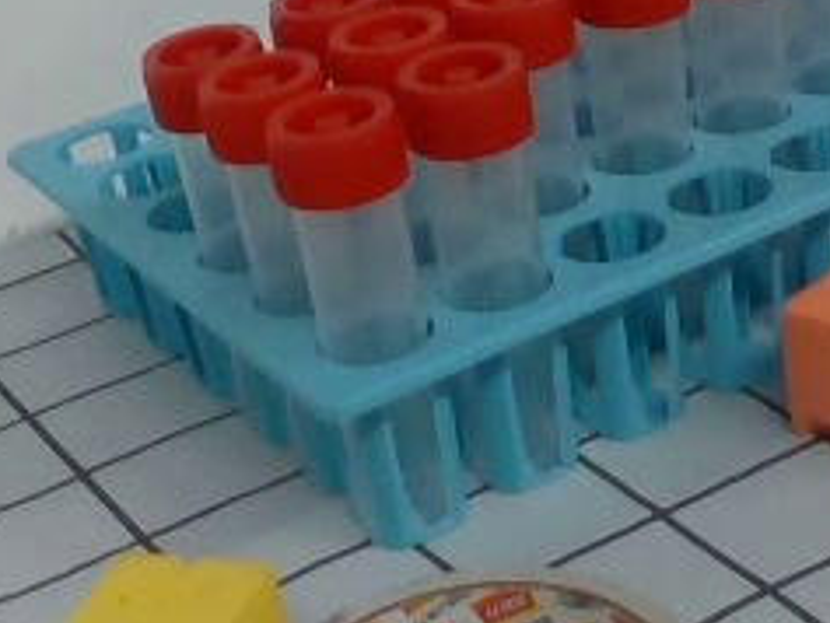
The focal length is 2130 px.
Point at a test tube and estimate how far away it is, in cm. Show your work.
Position in the image: (239, 92)
Opposite edges: (260, 54), (260, 306)
Size in pixels = 306 - 54 = 252 px
True size ≈ 6.0 cm
Depth = focal length · true size / size in pixels = 2130 · 6.0 / 252 = 50.7 cm
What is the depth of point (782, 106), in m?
0.558
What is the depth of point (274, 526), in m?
0.515
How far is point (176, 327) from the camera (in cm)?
59.2
